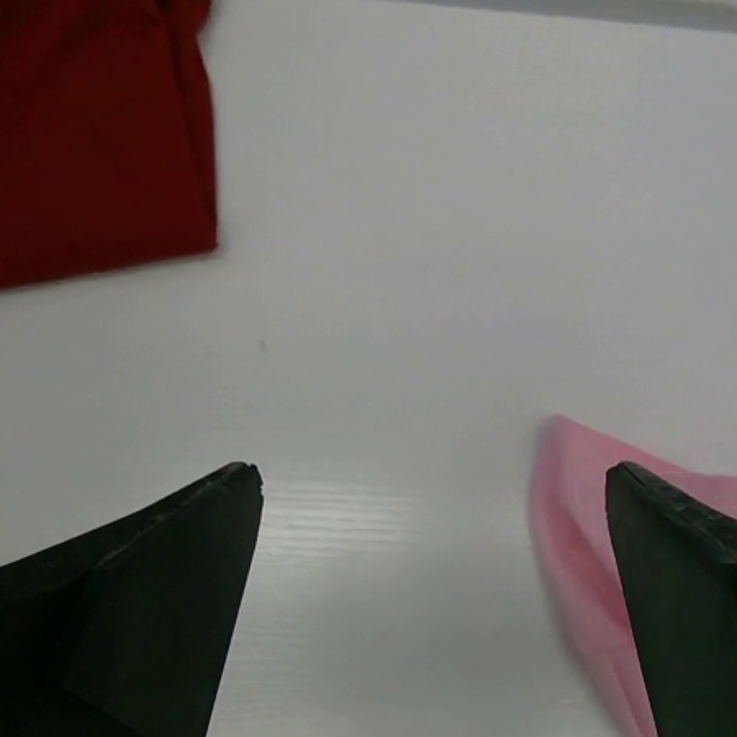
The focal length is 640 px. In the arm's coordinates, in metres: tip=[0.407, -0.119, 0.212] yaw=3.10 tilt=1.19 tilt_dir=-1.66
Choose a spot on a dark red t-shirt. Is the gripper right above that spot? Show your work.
Dark red t-shirt: at (72, 115)
Where the gripper would land: (411, 544)
Offset right in the picture ≈ -0.190 m
Offset up in the picture ≈ 0.227 m
Picture right, in the arm's axes = (cos(yaw), sin(yaw)) = (cos(3.10), sin(3.10)) = (-0.999, 0.042)
Picture up, in the arm's axes = (-sin(yaw), cos(yaw)) = (-0.042, -0.999)
Move = offset right × picture right + offset up × picture up = -0.190 × (-0.999, 0.042) + 0.227 × (-0.042, -0.999) = (0.180, -0.235) m
Goal = tip + move = (0.407, -0.119) + (0.180, -0.235) = (0.587, -0.354) m
Length of the move = √(0.180² + (-0.235)²) = 0.296 m
Lined up (within 0.02 m)? 0.296 ≥ 0.02, so no
